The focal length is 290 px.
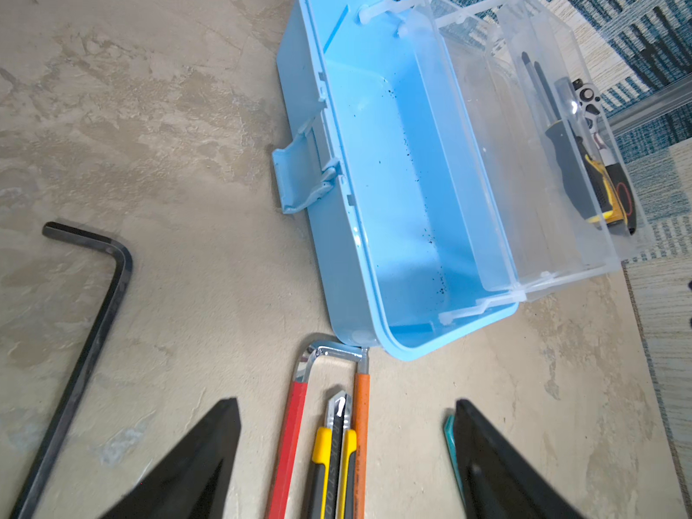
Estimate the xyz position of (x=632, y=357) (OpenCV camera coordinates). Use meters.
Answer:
(0.478, 0.151, 0.492)

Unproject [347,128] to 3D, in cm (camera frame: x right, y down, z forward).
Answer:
(0.1, -12.2, 28.4)

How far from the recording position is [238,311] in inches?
7.85

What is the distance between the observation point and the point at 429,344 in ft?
0.593

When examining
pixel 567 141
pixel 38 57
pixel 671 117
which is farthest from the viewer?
pixel 671 117

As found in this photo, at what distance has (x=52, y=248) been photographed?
0.521 ft

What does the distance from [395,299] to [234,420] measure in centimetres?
19.1

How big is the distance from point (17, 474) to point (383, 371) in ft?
0.703

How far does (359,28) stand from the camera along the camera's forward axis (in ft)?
0.851

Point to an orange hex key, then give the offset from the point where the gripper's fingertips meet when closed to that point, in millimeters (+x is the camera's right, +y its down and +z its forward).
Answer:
[360, 427], offset (12, 66, 119)

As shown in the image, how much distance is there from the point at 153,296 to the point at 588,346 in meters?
0.543

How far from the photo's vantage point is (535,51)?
27.1cm

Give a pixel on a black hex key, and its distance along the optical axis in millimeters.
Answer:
[87,361], 153 millimeters

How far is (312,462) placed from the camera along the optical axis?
7.88 inches

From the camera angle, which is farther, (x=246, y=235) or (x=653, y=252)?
(x=653, y=252)

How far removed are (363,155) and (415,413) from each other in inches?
8.94

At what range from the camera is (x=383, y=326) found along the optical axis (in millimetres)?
165

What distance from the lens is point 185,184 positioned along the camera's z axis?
20.0 cm

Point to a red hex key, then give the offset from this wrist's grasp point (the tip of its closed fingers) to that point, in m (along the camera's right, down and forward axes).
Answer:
(291, 440), offset (-0.034, 0.061, 0.094)
